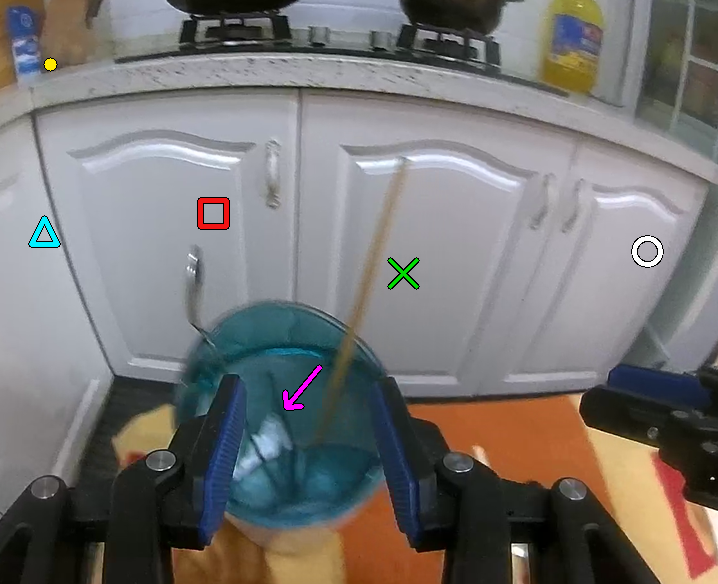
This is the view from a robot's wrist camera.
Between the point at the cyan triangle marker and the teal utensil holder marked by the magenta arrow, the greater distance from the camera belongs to the point at the cyan triangle marker.
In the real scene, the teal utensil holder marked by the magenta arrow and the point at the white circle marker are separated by 33.5 inches, point to point.
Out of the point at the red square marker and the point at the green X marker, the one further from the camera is the point at the green X marker.
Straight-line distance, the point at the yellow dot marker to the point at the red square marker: 25.1 inches.
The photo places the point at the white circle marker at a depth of 27.9 inches.
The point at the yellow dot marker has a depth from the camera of 23.9 inches.
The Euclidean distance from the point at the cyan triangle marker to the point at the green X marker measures 25.5 inches.
